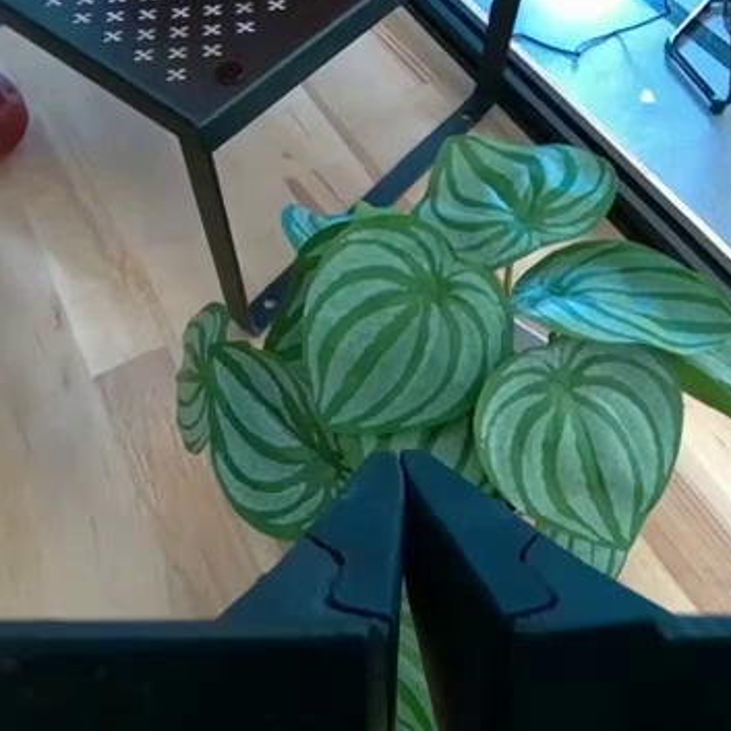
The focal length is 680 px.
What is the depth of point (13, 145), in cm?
38.6
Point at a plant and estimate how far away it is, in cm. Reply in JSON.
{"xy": [388, 369], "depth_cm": 18.0}
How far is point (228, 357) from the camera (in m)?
0.23
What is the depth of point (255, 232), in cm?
36.3
